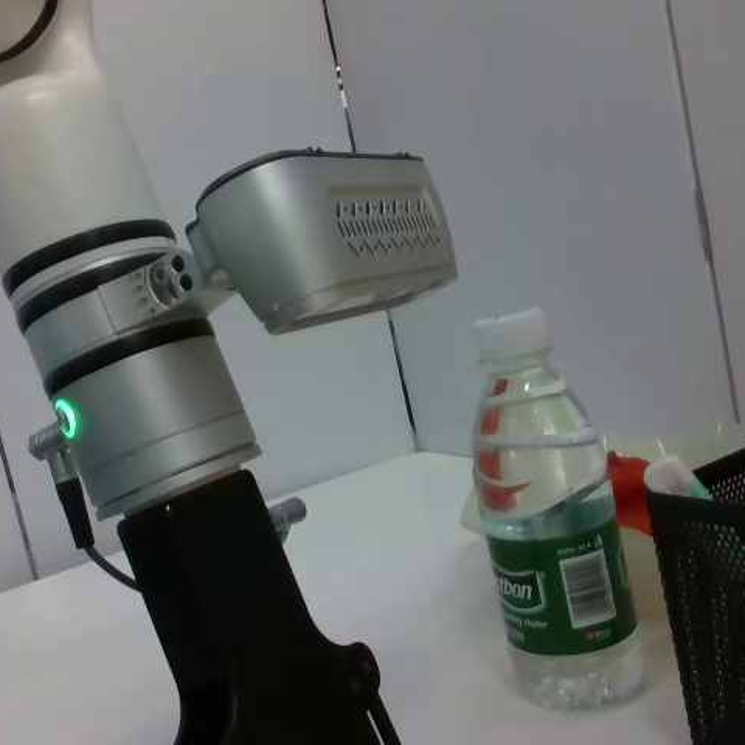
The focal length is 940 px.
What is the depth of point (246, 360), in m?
0.932
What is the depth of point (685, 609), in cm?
35.1
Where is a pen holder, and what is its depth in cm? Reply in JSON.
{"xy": [728, 550], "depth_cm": 32.7}
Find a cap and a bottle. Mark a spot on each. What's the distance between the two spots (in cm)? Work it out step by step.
Cap: at (514, 334), depth ≈ 41.0 cm
Bottle: at (542, 481), depth ≈ 40.8 cm
Offset across the image ≈ 6.5 cm
Depth offset = 41.0 - 40.8 = 0.2 cm
Distance = √(offset across the image² + depth offset²) = √(6.5² + 0.2²) = 6.5 cm
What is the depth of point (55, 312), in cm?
30.3
